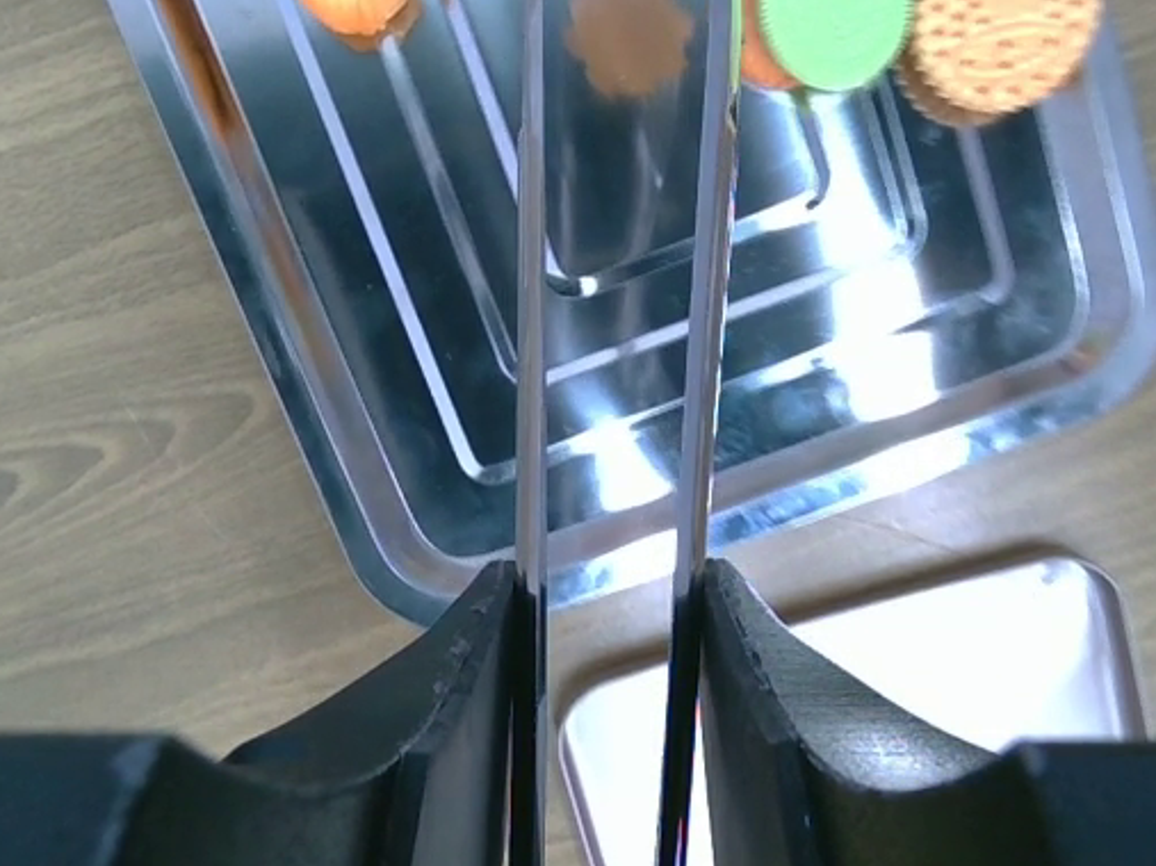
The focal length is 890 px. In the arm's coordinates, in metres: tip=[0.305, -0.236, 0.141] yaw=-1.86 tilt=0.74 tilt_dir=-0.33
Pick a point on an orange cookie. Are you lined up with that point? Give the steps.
Orange cookie: pixel (1011, 1)
Spot straight below the gripper: (599, 472)
Error right in the image ~ 0.113 m
Error up in the image ~ 0.132 m
Image right, in the arm's axes = (cos(yaw), sin(yaw)) = (cos(-1.86), sin(-1.86)) = (-0.285, -0.958)
Image up, in the arm's axes = (-sin(yaw), cos(yaw)) = (0.958, -0.285)
Move = error right * image right + error up * image up = 0.113 * (-0.285, -0.958) + 0.132 * (0.958, -0.285) = (0.094, -0.146) m
Target = tip + move = (0.305, -0.236) + (0.094, -0.146) = (0.399, -0.382) m
Length of the move = sqrt(0.094**2 + (-0.146)**2) = 0.174 m
Lined up (within 0.02 m)? 0.174 >= 0.02, so no
